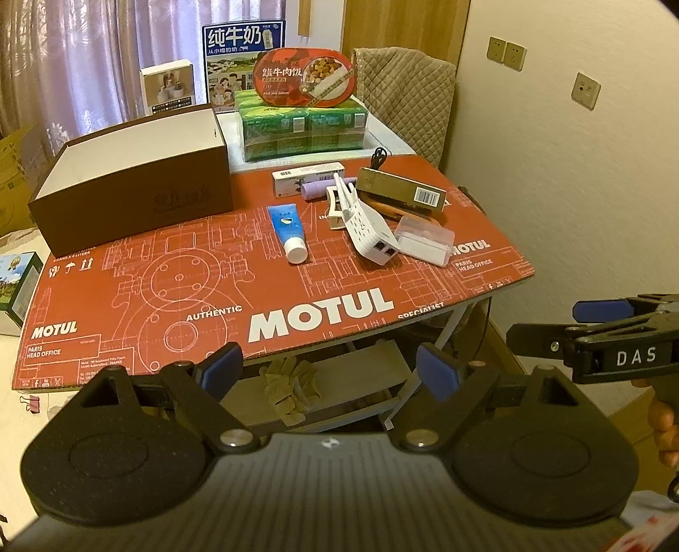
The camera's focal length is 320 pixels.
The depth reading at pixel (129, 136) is 520 mm.
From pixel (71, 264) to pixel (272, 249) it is 341 mm.
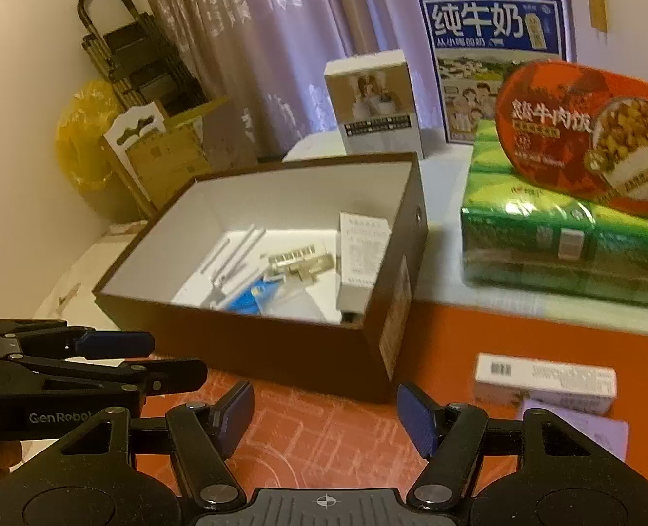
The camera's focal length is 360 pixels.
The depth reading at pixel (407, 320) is 374 mm.
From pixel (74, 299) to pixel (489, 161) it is 1468 mm.
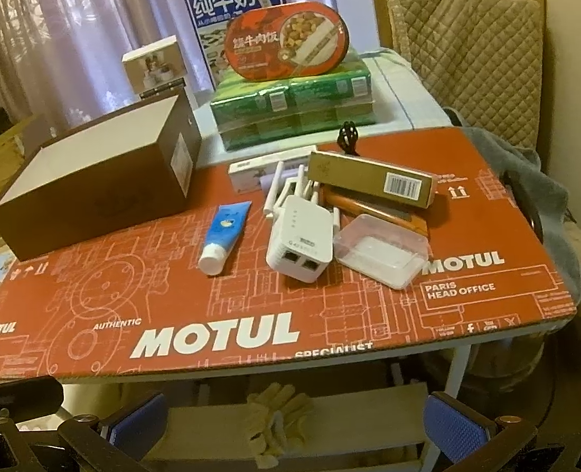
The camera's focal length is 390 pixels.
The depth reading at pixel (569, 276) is 699 mm.
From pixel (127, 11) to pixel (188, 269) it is 1626 mm.
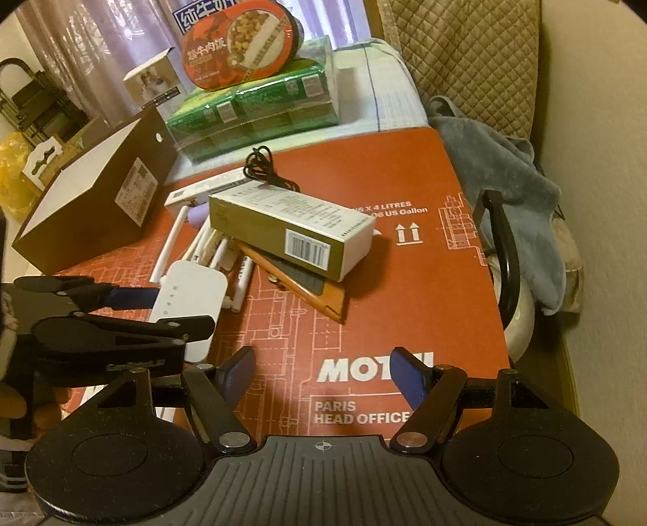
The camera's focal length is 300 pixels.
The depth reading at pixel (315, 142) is 399 mm.
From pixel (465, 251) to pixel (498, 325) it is 74 mm.
